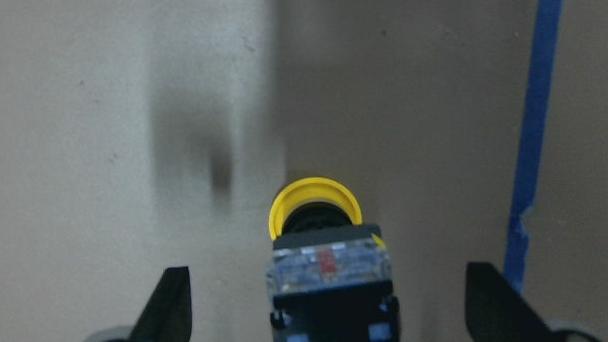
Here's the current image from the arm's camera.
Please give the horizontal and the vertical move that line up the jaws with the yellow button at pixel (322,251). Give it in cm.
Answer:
left by 0.2 cm, up by 1.8 cm
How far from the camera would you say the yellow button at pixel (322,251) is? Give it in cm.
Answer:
about 13.6 cm
